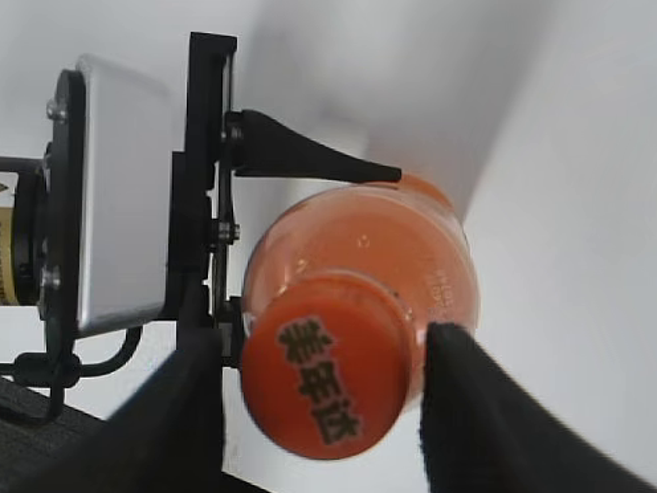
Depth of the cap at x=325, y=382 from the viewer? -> 108 mm
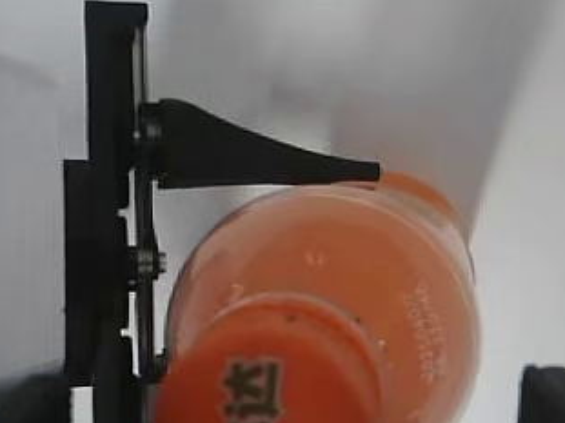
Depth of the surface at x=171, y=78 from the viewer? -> 362 mm
